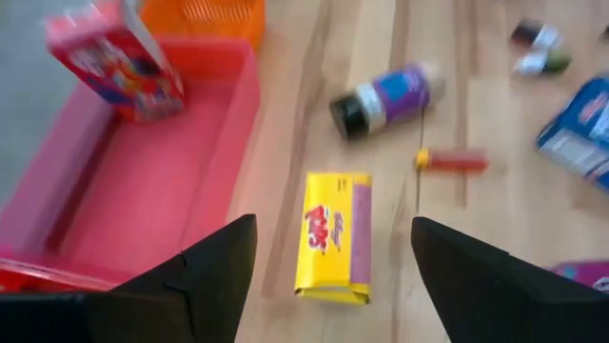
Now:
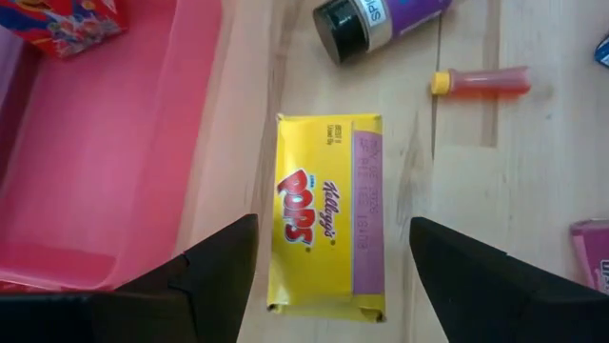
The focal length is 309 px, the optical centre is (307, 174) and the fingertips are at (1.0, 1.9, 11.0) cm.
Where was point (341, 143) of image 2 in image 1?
[346, 190]
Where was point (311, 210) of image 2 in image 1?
[326, 229]
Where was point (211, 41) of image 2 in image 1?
[251, 119]
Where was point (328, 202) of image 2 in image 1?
[337, 224]
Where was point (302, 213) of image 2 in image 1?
[320, 231]
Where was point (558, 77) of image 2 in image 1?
[510, 159]
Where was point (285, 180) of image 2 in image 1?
[311, 210]
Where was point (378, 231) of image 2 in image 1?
[367, 246]
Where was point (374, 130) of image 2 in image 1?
[366, 183]
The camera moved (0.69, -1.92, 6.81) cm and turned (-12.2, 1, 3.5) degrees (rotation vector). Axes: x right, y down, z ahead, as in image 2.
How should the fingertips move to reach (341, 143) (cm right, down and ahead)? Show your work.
In image 1: (346, 190)
Lens distortion: small
With the camera's turn undone = (346, 190) rotated by (12.2, -1, -3.5) degrees = (340, 122)
Shift in y = 122 - 143 = -21 px
Pixels from centre = 122 - 174 = -52 px
Depth = (focal length × move down - pixels from centre × move ahead) / shift = (309 × (-1.92) - (-52) × 6.81) / (-21) = (-593.28 - (-354.12)) / (-21) = -239.16 / (-21) = 11.4 cm
Right of the camera = (x - centre x) × depth / focal length = (341 - 307) × 11.4 / 309 = 1.3 cm
Down from the camera = (y - centre y) × depth / focal length = (143 - 174) × 11.4 / 309 = -1.1 cm
From the fingertips = (right, down, depth) - fingertips = (1.3, -1.1, 11.4) - (1.0, 1.9, 11.0) = (0.3, -3.0, 0.4) cm
Is that point where the fingertips would close? no
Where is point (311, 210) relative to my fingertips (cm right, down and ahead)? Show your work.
In image 1: (326, 229)
Lens distortion: small
With the camera's turn undone = (326, 229) rotated by (12.2, -1, -3.5) degrees = (322, 162)
Shift in y = 162 - 210 = -48 px
Pixels from centre = 162 - 174 = -12 px
Depth = (focal length × move down - pixels from centre × move ahead) / shift = (309 × (-1.92) - (-12) × 6.81) / (-48) = (-593.28 - (-81.72)) / (-48) = -511.56 / (-48) = 10.7 cm
Right of the camera = (x - centre x) × depth / focal length = (311 - 307) × 10.7 / 309 = 0.1 cm
Down from the camera = (y - centre y) × depth / focal length = (210 - 174) × 10.7 / 309 = 1.2 cm
From the fingertips = (right, down, depth) - fingertips = (0.1, 1.2, 10.7) - (1.0, 1.9, 11.0) = (-0.9, -0.7, -0.3) cm
Is that point where the fingertips would close? yes
